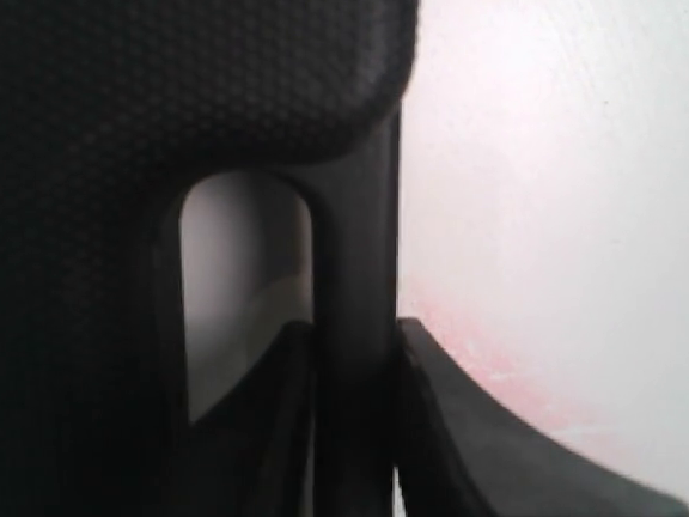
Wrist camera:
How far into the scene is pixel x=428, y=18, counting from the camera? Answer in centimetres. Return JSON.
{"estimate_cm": 12.3}
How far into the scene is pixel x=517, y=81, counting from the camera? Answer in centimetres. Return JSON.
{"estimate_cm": 12.9}
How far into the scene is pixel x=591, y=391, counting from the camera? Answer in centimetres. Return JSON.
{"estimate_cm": 15.1}
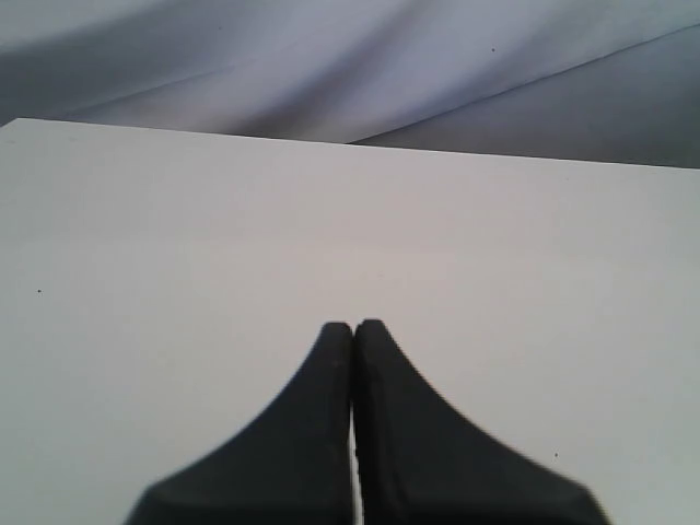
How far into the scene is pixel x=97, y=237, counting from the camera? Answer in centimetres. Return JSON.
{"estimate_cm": 49.7}
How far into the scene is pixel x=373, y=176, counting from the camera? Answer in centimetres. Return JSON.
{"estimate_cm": 62.3}
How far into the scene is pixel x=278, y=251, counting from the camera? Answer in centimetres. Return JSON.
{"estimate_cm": 48.8}
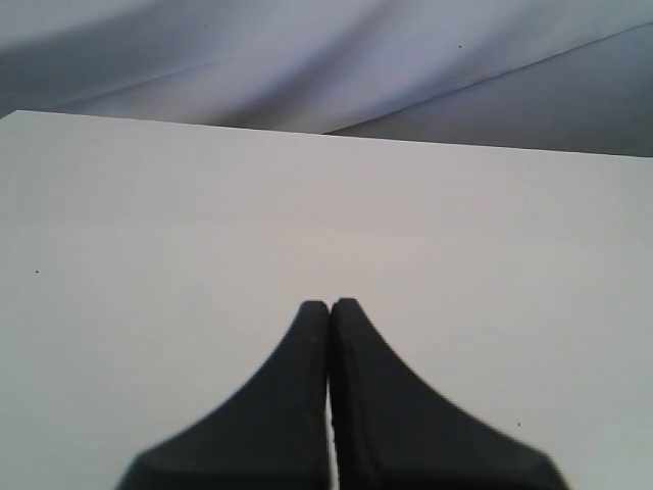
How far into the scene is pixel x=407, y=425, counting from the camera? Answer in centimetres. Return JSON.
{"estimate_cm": 6.5}
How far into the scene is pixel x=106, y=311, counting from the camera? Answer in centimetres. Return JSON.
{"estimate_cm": 39.3}
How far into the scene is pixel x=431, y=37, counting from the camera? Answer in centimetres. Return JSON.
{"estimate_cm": 86.0}
